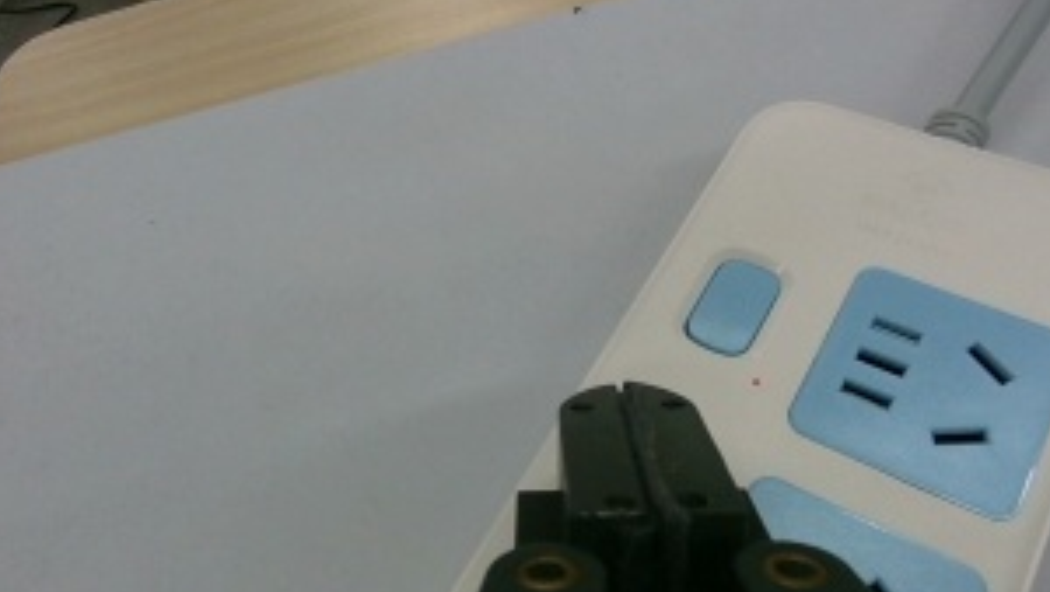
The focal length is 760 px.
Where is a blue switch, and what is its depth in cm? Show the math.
Location: (726, 317)
Opposite edges: (705, 292), (761, 320)
Span in the image = sqrt((761 - 705)^2 + (320 - 292)^2) = 63 px
Actual span: about 1.0 cm
Distance = focal length * actual span / span in the image = 760 * 1.0 / 63 = 12.1 cm
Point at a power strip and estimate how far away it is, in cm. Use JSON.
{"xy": [876, 313], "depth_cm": 12.1}
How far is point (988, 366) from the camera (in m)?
0.114
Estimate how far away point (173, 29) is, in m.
0.268
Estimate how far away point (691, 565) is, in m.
0.075
